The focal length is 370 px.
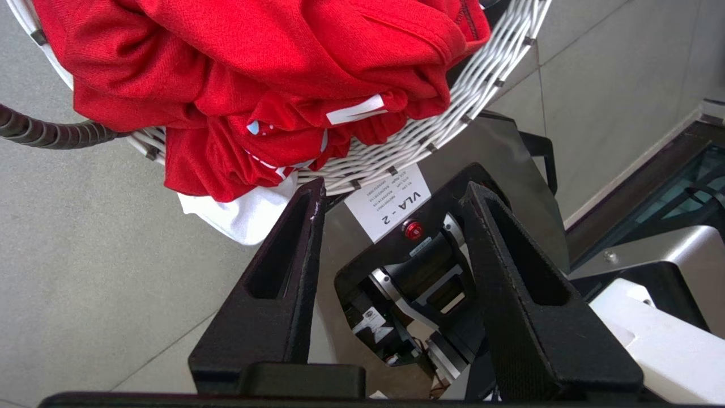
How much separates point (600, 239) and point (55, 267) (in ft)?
4.59

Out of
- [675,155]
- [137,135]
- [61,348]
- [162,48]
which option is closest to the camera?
[162,48]

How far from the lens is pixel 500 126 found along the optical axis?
1.696 feet

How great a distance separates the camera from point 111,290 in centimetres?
62.0

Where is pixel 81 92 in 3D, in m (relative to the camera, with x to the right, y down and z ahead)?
(-0.145, -0.060, 0.191)

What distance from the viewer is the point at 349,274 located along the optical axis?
0.51 metres

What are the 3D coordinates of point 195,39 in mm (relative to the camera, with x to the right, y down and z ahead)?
(-59, -61, 132)

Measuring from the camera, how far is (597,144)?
1084 millimetres

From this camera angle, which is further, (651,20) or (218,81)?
(651,20)

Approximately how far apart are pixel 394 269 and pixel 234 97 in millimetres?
472

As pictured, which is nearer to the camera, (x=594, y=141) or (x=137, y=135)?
(x=137, y=135)

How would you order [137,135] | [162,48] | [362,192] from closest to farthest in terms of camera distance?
[162,48] < [137,135] < [362,192]

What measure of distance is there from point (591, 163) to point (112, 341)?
4.283ft

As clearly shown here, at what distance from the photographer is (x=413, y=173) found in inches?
18.49

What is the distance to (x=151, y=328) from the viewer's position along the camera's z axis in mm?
693

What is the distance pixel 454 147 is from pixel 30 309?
0.69m

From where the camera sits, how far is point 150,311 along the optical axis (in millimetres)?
674

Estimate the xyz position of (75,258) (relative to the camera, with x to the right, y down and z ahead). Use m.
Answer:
(-0.439, 0.078, 0.567)

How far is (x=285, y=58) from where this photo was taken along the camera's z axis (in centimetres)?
13.4

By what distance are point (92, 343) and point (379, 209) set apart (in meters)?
0.58

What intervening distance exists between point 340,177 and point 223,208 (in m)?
0.10

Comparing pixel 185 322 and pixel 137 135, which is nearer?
pixel 137 135

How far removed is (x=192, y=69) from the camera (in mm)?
162
